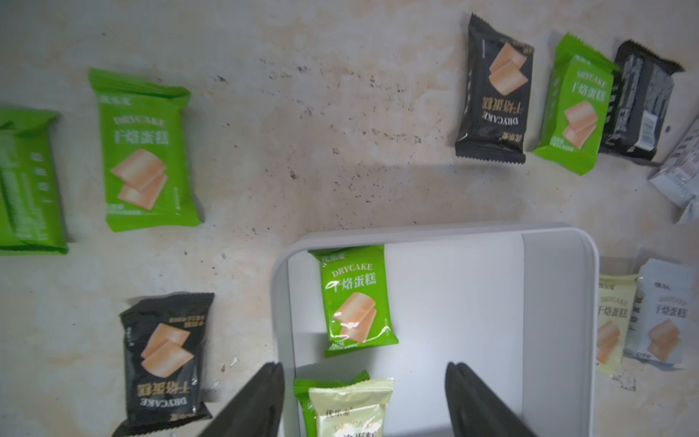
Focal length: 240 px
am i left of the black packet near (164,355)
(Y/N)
N
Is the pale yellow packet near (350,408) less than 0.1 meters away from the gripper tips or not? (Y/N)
Y
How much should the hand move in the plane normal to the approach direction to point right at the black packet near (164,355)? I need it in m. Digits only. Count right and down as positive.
(-0.121, 0.052)
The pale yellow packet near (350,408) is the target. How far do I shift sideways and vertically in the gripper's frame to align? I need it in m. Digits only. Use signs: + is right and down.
(-0.002, 0.071)
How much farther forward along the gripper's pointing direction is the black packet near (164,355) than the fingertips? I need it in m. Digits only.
0.041
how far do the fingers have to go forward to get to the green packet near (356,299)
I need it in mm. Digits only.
52
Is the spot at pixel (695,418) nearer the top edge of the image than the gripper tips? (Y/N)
N
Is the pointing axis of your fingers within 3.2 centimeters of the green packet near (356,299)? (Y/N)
Y
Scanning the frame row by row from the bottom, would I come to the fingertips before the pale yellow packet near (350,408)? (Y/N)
N
